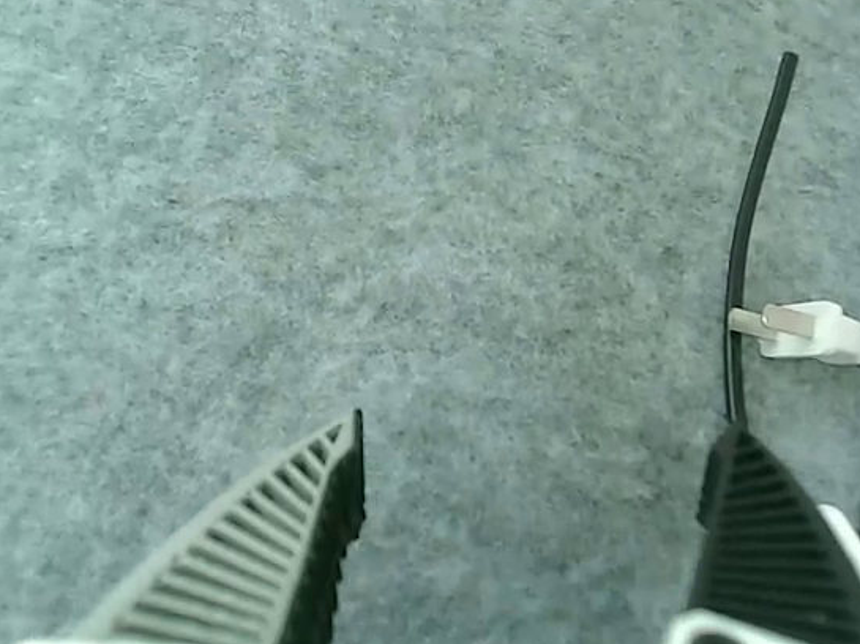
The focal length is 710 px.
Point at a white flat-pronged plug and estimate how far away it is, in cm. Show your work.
Position in the image: (818, 335)
Edge pixels: (820, 360), (826, 302)
Size in the image = √((826 − 820)² + (360 − 302)²) = 58 px
Actual size ≈ 1.6 cm
Distance from the camera = focal length × actual size ÷ size in the image = 710 × 1.6 ÷ 58 = 19.6 cm
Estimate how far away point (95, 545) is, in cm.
15.4
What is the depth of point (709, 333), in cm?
20.5
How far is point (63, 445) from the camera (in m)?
0.16
